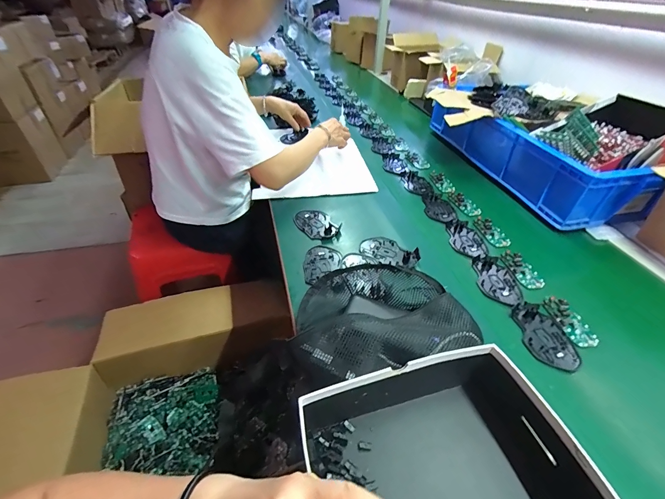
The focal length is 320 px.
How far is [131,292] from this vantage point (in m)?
1.210

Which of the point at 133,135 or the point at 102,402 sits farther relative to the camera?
the point at 133,135

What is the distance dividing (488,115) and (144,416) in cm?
115.0

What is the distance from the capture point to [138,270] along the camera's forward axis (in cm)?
96.3

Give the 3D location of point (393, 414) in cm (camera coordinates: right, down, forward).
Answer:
(7.8, 20.9, 40.9)

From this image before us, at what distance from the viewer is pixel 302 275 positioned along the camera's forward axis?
58.7cm

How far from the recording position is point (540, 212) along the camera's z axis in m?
0.756

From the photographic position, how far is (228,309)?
0.891 metres

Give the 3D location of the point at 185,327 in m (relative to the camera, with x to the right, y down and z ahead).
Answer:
(-0.381, 0.202, 0.838)

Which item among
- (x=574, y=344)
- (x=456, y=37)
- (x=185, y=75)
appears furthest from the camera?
(x=456, y=37)

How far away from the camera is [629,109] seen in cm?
74.7

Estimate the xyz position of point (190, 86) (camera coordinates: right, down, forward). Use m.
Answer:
(-0.299, -0.343, 0.679)

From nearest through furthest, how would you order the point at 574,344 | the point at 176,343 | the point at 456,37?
the point at 574,344 < the point at 176,343 < the point at 456,37

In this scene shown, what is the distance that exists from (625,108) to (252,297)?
104.3cm

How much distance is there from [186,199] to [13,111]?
187.2 centimetres

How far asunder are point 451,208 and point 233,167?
50.8 centimetres

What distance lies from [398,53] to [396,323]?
141.8cm

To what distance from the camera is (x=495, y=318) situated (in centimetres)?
53.9

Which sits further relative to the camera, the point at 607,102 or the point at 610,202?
the point at 607,102

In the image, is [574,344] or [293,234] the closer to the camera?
[574,344]

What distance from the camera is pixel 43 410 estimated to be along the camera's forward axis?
650mm

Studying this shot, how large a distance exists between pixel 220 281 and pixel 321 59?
2.031 metres

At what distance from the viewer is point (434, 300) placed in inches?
18.77
